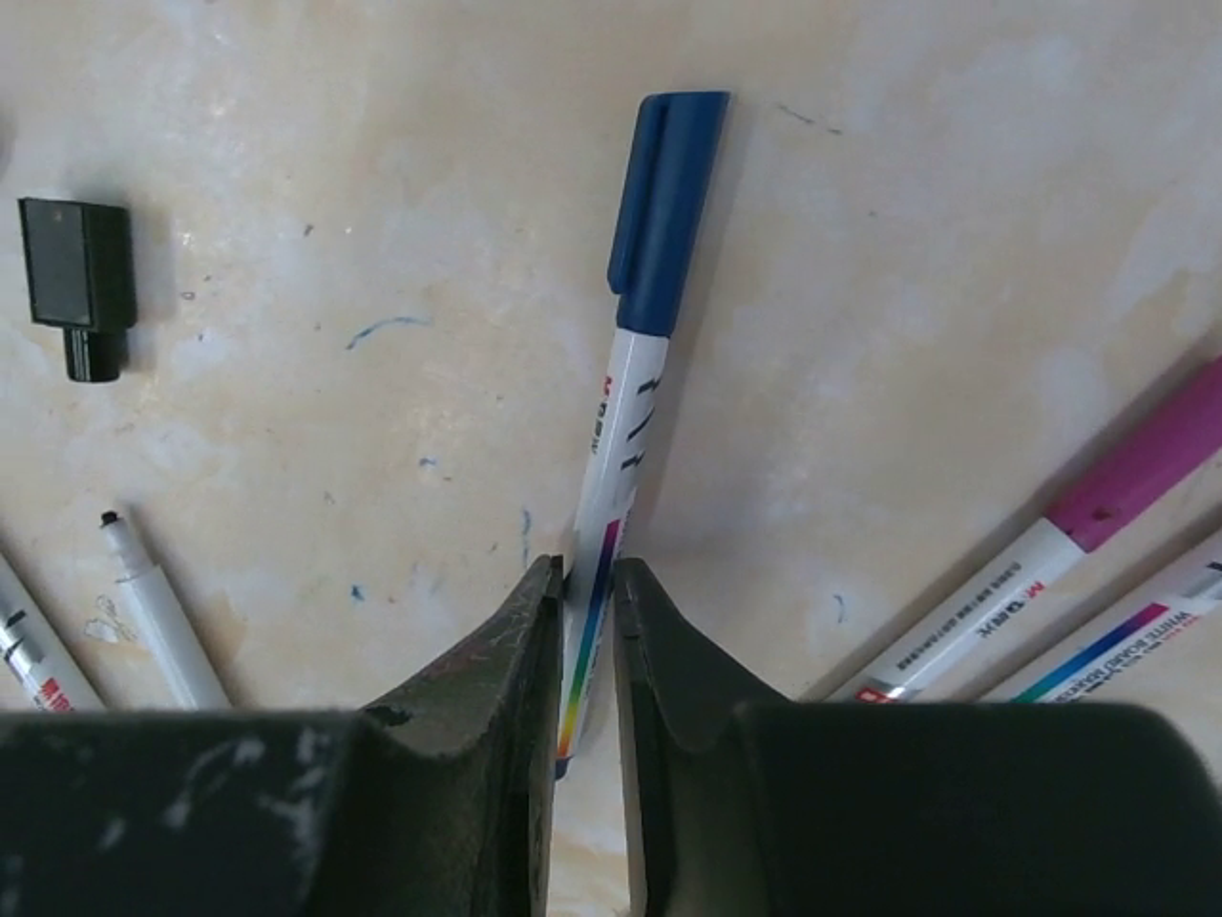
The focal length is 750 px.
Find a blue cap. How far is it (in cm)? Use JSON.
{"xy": [676, 134], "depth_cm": 12.4}
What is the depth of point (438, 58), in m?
0.130
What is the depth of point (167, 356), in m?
0.151
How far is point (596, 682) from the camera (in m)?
0.166
